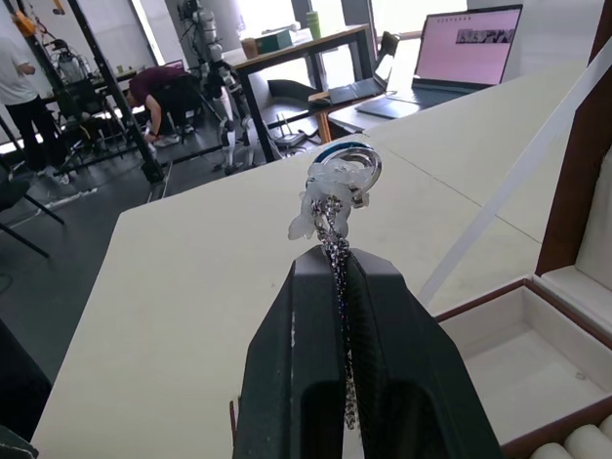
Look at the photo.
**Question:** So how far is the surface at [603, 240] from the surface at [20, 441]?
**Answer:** 27.5 cm

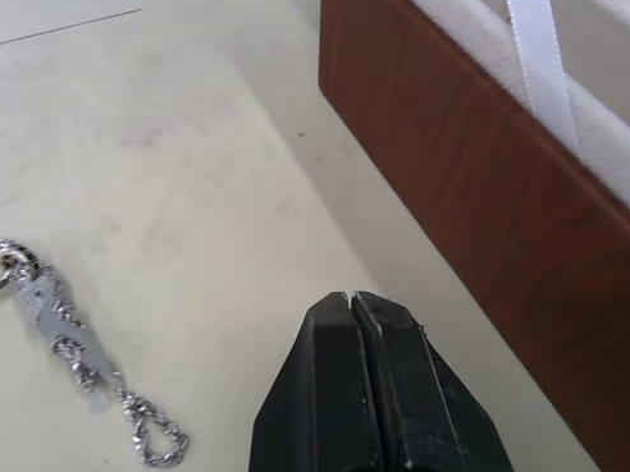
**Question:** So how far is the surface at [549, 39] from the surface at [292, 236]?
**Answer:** 7.7 cm

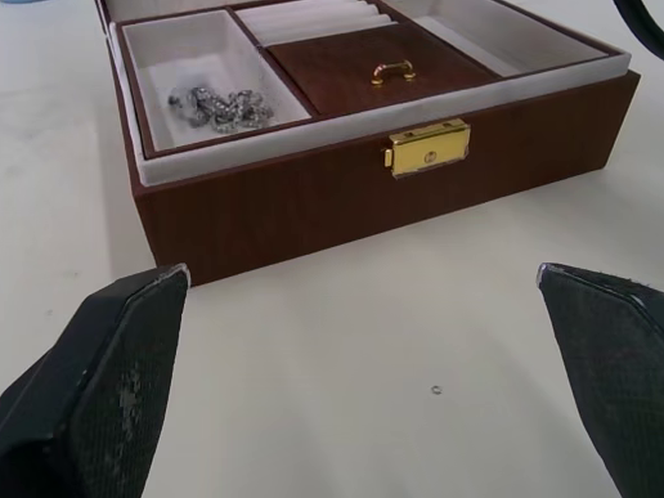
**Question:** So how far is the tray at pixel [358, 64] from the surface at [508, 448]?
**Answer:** 16.1 cm

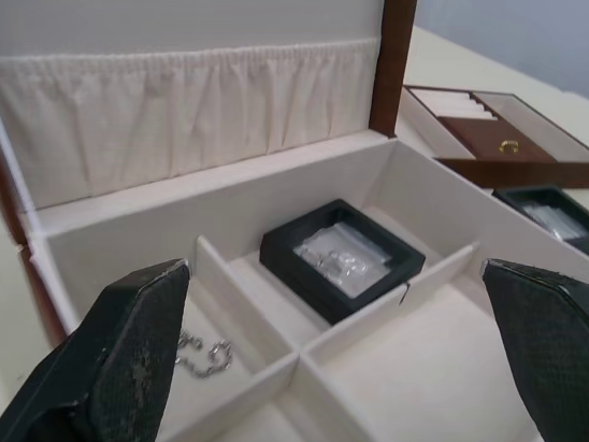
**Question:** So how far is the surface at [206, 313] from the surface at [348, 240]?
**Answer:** 9.5 cm

